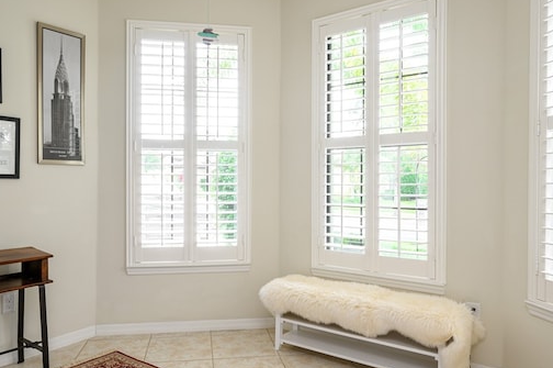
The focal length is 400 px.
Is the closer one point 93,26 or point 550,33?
point 550,33

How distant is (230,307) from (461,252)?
1.88m

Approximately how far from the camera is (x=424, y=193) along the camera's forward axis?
283cm

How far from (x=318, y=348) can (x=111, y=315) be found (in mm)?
1728

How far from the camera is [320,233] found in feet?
10.8

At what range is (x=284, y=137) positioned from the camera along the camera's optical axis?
11.5ft

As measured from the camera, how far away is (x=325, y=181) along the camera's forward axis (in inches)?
129

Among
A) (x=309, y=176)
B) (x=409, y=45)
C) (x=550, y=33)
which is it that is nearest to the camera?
(x=550, y=33)

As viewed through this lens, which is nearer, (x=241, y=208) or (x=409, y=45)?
(x=409, y=45)

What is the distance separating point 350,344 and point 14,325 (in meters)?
2.40

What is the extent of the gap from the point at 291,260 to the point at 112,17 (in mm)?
2536

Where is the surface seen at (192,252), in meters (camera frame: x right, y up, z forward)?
(-0.71, -0.57, 3.33)

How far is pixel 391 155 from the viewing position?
2.96 m

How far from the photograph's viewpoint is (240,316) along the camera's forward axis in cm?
345

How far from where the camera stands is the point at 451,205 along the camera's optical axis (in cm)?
277

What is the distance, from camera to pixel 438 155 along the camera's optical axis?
2.79 m

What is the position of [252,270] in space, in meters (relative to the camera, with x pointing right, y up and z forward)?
(-0.21, -0.76, 3.48)

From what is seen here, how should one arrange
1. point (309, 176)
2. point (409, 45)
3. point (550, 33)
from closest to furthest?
point (550, 33), point (409, 45), point (309, 176)

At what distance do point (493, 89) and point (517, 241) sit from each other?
3.17ft

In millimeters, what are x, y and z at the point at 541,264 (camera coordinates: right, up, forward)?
(1499, -455, 2354)

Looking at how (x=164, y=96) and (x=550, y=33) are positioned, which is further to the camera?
(x=164, y=96)

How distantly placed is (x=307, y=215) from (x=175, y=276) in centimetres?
123

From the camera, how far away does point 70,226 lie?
306 cm
